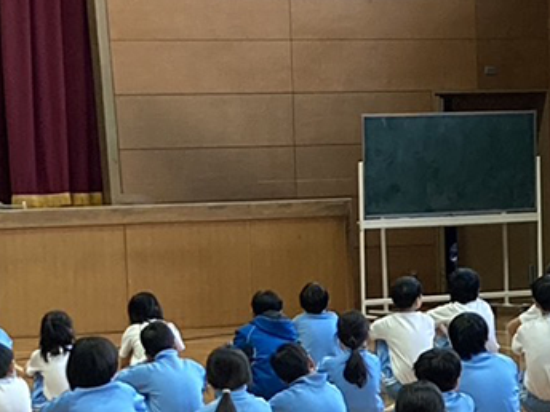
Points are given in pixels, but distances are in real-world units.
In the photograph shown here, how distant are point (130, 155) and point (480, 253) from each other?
377 centimetres

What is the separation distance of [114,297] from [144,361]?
4.89 meters

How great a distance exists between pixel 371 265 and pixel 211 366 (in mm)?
9195

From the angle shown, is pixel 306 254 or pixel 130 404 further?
pixel 306 254

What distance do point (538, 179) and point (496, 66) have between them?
180 centimetres

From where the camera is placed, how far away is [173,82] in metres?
14.9

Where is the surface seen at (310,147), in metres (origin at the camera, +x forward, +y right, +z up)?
(15.32, 0.34, 0.56)

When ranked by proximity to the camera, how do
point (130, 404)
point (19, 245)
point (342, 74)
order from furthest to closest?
point (342, 74), point (19, 245), point (130, 404)

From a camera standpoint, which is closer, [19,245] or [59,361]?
[59,361]

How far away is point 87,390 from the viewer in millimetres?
7185

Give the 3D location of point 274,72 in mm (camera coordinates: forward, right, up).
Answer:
(15175, -7, 1260)

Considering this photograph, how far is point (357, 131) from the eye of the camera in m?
15.5

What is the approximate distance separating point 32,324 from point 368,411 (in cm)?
475

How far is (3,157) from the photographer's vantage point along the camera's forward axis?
1681cm

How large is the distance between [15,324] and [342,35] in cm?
446

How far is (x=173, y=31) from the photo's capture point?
14835mm

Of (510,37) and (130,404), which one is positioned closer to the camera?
(130,404)

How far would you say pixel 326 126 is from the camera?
15375 millimetres

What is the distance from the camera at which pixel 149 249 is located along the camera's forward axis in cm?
1342

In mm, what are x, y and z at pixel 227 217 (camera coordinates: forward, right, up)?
(13681, -400, -102)

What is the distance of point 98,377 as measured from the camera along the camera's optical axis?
712 centimetres

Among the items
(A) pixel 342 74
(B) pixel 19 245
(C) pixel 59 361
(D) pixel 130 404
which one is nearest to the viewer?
(D) pixel 130 404

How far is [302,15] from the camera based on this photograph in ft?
50.0
